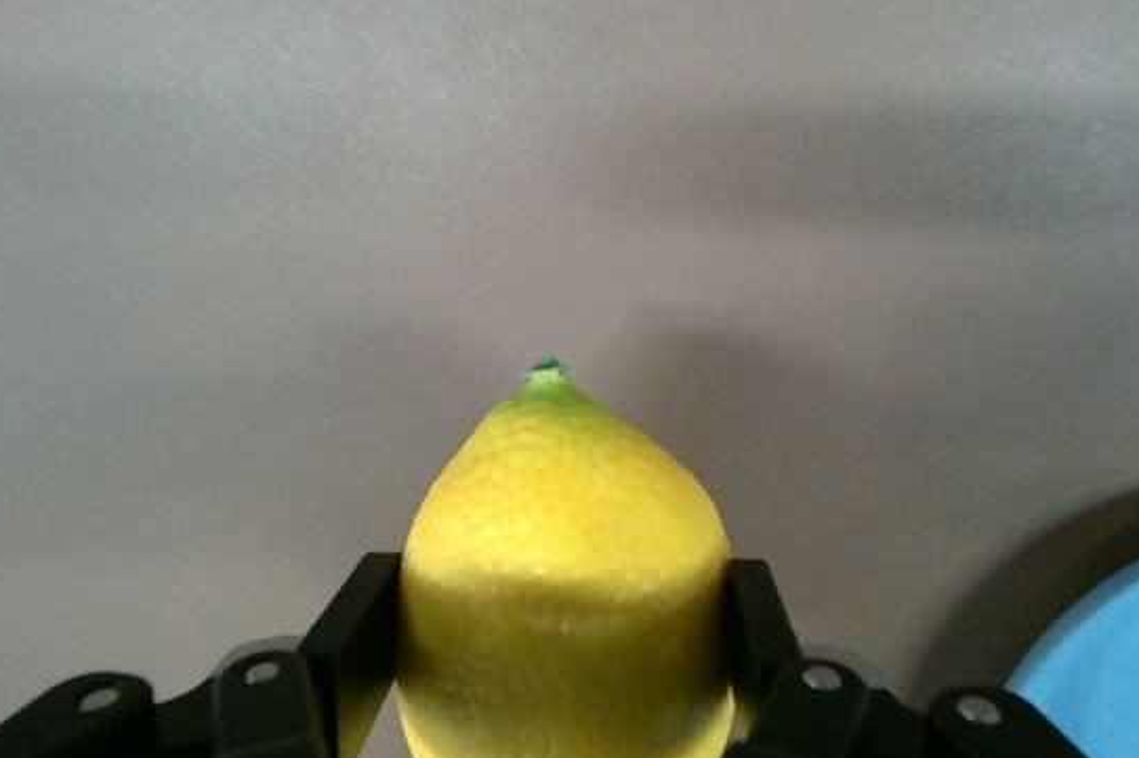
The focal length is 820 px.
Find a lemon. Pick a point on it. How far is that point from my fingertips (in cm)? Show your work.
Where the fingertips would meet: pixel (564, 617), depth ≈ 16.4 cm
Lemon: pixel (570, 551), depth ≈ 13.8 cm
Ahead = object depth - fingertip depth = 13.8 - 16.4 = -2.6 cm
Right of the fingertips ≈ 0.3 cm
Down from the fingertips ≈ -2.1 cm
Straight-line distance = √(ahead² + right² + down²) = √((-2.6)² + 0.3² + (-2.1)²) = 3.4 cm
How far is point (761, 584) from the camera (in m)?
0.144
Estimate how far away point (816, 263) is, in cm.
22.5
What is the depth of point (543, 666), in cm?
13.2
